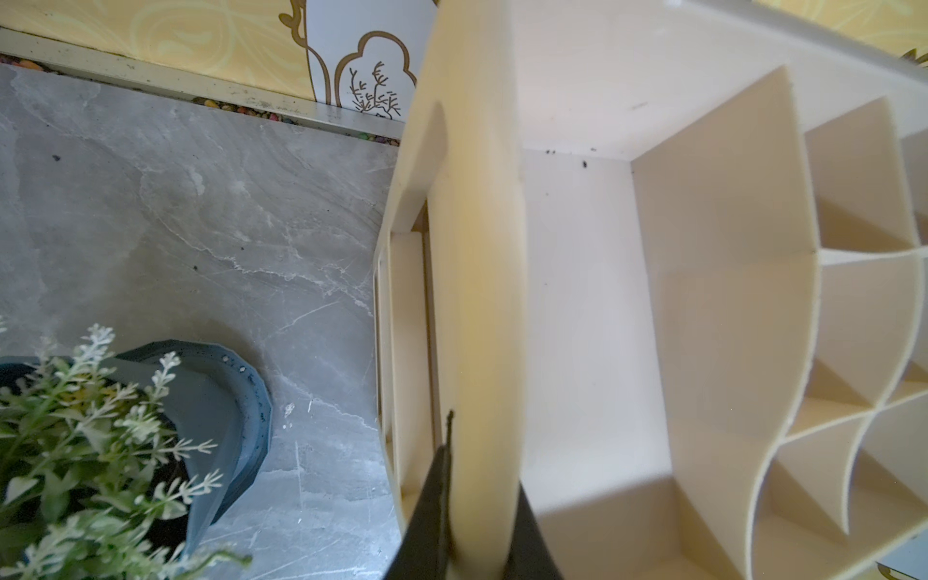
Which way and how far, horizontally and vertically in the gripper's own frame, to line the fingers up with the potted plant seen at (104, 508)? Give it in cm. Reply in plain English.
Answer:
To line the gripper up with the potted plant seen at (104, 508) in its own frame, it should move 13.8 cm to the left and 4.0 cm down.
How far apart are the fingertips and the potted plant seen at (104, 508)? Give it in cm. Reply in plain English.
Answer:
From the fingertips, the distance to the potted plant seen at (104, 508) comes to 14.4 cm.
